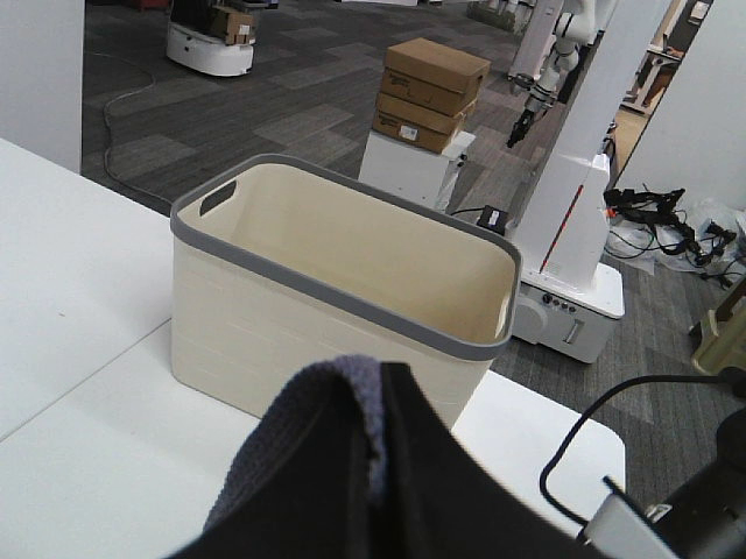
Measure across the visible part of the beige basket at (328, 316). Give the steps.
Real size ≈ 35.9 cm
Edge pixels: (172, 279), (516, 299)
Size in pixels = √((516 − 172)² + (299 − 279)²) = 345 px
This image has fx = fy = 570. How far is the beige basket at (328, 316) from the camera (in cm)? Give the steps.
Distance = focal length × real size / size in pixels = 570 × 35.9 / 345 = 59.3 cm
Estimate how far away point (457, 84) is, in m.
1.982
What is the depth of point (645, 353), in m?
2.476
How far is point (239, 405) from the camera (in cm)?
64.9
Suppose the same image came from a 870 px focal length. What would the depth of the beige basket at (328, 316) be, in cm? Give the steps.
Distance = focal length × real size / size in pixels = 870 × 35.9 / 345 = 90.5 cm
